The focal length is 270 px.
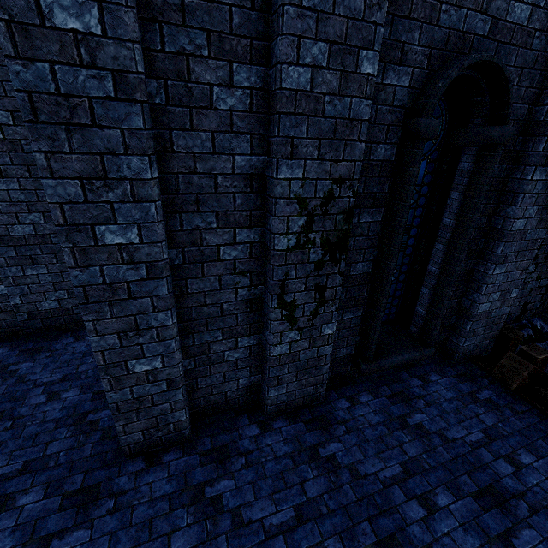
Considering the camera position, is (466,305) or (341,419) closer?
(341,419)

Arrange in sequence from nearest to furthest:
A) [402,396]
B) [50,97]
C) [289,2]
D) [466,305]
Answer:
[50,97] → [289,2] → [402,396] → [466,305]

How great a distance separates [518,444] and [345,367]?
2512 millimetres

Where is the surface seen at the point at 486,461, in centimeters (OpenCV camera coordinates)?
(283, 250, 364)

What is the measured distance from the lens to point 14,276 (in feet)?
16.8

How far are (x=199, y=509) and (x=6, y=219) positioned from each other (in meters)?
5.47

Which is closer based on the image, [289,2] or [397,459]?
[289,2]

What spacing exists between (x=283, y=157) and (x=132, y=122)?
1.29m

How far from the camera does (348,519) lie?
3.01m

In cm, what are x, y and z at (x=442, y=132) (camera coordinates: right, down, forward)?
(242, -204, 395)

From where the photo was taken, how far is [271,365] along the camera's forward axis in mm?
3691

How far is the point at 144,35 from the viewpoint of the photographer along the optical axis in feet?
7.09

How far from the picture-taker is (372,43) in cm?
247

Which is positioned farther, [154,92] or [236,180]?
[236,180]

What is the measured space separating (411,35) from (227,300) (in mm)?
3472

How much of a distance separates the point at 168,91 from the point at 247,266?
185 centimetres

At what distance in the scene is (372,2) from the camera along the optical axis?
234 cm

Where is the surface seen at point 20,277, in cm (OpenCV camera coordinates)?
(-476, 7, 516)

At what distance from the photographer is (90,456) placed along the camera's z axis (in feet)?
11.5

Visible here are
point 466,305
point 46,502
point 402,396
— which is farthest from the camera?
point 466,305

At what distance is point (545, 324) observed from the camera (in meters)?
6.19

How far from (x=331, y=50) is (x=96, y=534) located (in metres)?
5.19

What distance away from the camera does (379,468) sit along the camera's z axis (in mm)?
3508
